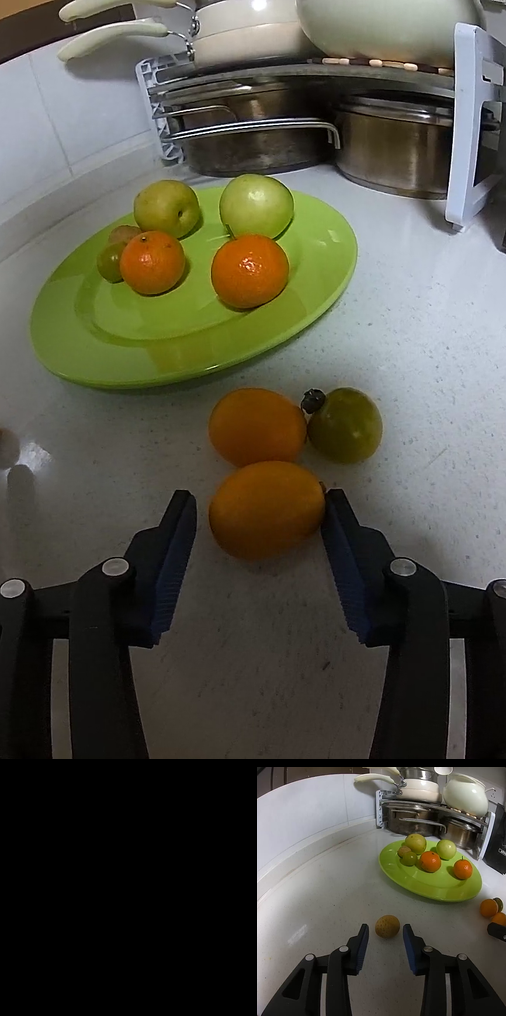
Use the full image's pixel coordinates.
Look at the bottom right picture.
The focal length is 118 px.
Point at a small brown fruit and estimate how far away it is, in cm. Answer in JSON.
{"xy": [387, 926], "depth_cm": 11.7}
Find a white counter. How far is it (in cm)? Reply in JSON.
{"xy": [320, 901], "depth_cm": 17.2}
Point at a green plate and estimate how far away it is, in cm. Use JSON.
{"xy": [433, 887], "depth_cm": 17.1}
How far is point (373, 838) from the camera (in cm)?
34.7
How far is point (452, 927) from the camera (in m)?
0.138
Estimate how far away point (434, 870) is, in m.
0.199
